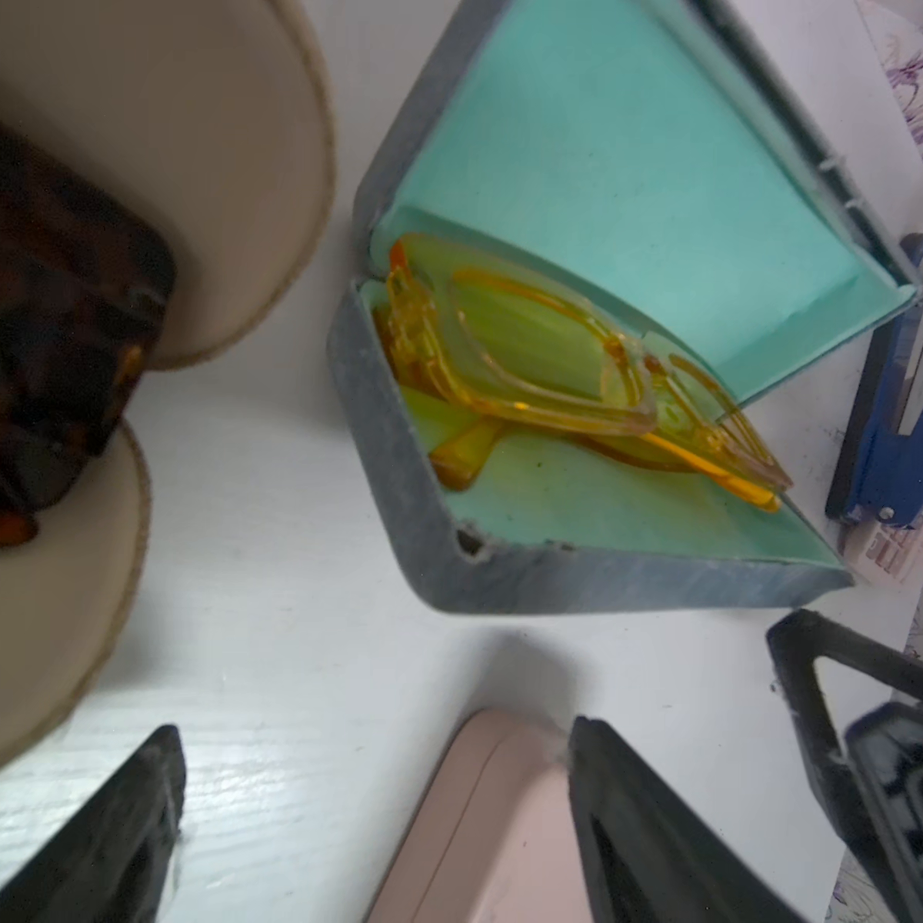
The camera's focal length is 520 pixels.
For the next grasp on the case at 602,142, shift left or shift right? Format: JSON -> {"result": "right"}
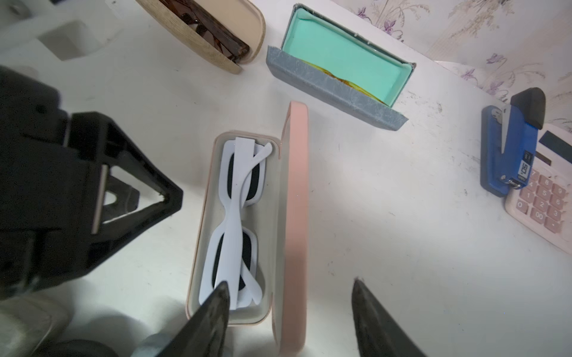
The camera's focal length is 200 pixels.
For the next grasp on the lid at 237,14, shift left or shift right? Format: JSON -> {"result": "left"}
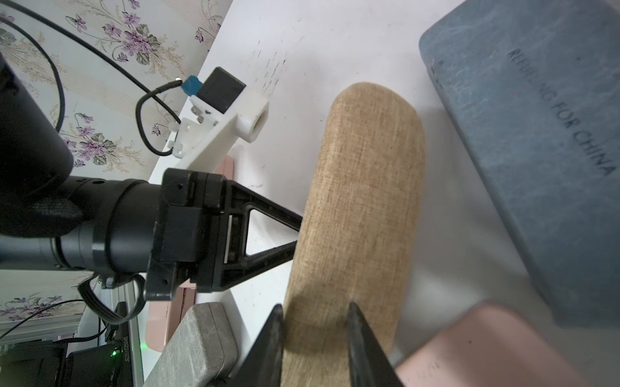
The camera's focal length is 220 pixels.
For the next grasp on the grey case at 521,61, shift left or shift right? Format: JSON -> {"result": "right"}
